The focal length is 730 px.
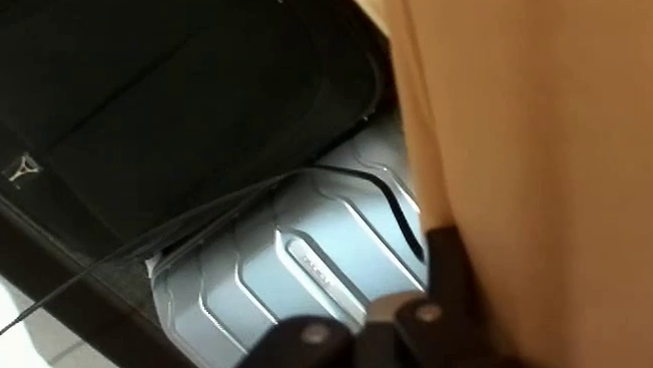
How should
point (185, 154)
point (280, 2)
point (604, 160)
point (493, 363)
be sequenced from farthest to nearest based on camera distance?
point (185, 154), point (280, 2), point (604, 160), point (493, 363)

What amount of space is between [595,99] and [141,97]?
29.18 inches

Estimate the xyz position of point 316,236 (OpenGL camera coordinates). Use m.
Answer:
(-0.009, -0.061, -0.863)

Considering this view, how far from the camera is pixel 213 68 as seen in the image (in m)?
0.795

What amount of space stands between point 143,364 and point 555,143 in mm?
1099

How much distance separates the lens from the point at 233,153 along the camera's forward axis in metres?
0.834

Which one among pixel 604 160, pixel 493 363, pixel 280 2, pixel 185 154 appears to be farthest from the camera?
pixel 185 154

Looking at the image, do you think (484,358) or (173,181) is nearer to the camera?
(484,358)

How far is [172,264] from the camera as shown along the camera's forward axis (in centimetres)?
99.4

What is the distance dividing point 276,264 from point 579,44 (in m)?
0.774

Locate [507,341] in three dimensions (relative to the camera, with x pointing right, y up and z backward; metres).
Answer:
(0.037, -0.032, -0.145)

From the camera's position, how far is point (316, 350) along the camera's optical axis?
113mm

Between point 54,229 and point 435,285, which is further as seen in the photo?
point 54,229

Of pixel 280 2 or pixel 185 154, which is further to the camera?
pixel 185 154

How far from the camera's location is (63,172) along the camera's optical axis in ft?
2.874

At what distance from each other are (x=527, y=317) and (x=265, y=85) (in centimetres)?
67.6

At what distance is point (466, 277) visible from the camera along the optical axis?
0.139m

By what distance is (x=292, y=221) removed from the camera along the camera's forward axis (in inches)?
34.30

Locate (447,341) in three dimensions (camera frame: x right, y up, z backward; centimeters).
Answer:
(1.9, -2.5, -11.4)

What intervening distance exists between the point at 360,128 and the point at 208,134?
16.4cm

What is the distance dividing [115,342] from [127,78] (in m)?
0.482

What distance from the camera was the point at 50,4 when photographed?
796 millimetres

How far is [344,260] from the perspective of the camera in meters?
0.866
